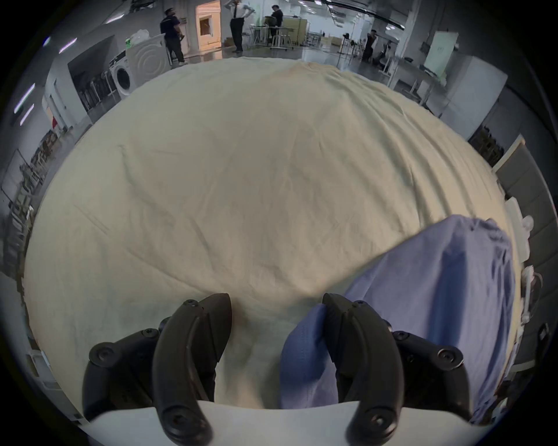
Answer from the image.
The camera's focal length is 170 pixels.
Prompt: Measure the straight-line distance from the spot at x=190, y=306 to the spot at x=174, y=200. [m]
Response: That's roughly 0.092 metres.

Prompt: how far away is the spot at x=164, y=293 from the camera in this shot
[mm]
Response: It's 92 millimetres away.

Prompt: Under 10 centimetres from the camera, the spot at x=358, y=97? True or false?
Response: false

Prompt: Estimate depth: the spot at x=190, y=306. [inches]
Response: That's 2.9 inches.

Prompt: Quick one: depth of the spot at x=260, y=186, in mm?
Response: 133 millimetres from the camera.

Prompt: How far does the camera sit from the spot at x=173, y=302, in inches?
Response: Roughly 3.5 inches from the viewpoint.

